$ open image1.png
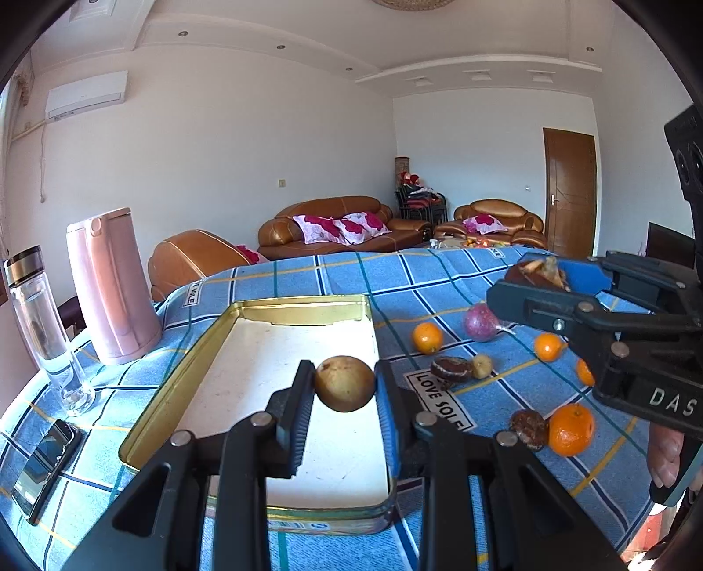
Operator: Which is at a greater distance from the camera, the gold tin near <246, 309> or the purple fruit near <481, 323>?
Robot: It would be the gold tin.
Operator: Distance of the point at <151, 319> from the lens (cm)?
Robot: Around 35.9cm.
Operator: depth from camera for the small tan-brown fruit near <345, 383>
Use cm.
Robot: Roughly 10.2cm from the viewpoint.
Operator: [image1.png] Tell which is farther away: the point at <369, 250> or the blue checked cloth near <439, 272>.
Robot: The point at <369, 250> is more distant.
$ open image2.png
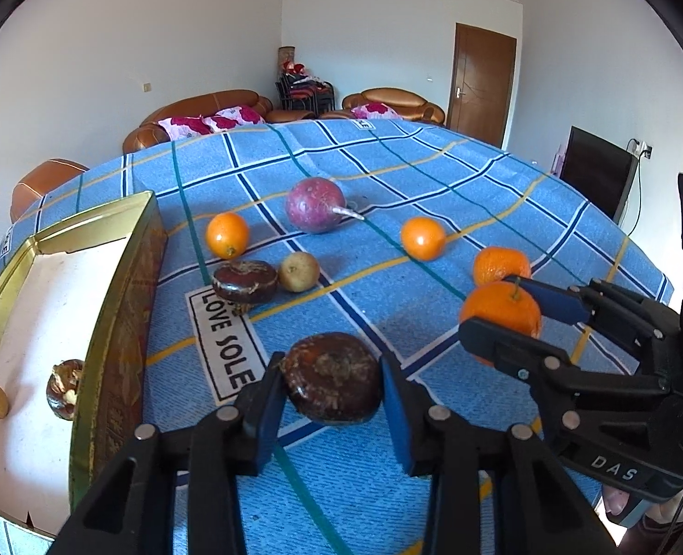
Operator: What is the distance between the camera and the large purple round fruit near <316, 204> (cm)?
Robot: It's about 22.2cm away.
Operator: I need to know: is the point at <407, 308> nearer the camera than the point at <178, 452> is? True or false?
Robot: false
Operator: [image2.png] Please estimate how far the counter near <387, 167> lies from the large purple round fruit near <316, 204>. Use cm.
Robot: Around 19.8cm.
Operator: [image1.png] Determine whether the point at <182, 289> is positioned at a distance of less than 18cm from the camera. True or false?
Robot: false
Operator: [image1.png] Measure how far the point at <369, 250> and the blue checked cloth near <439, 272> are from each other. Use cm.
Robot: It's about 213.6cm.
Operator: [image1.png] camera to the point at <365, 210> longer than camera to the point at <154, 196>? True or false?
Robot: true
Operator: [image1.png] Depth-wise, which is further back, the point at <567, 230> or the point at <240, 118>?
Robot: That's the point at <567, 230>.
